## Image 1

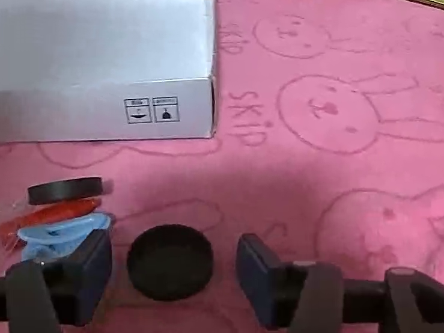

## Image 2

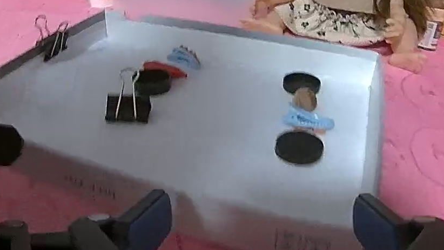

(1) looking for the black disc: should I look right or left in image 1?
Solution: left
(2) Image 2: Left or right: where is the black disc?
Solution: right
